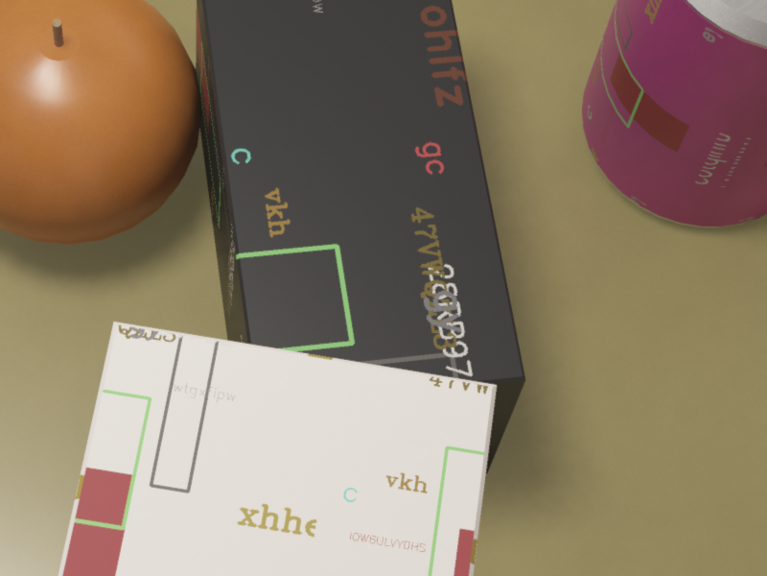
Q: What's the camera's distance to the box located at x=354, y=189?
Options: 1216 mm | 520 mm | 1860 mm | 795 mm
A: 520 mm
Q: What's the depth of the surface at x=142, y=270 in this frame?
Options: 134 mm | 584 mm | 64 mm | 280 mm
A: 584 mm
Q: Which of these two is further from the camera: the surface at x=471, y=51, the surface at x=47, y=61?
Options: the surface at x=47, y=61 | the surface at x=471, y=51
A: the surface at x=471, y=51
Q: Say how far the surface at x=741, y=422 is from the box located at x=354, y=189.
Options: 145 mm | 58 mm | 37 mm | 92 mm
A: 145 mm
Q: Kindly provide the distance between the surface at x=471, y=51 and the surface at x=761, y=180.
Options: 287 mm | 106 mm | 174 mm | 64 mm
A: 106 mm
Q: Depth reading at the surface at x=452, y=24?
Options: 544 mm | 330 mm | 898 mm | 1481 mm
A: 544 mm
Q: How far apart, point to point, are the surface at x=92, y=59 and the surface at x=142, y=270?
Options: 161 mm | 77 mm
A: 77 mm
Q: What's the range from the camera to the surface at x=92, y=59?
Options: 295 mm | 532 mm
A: 532 mm
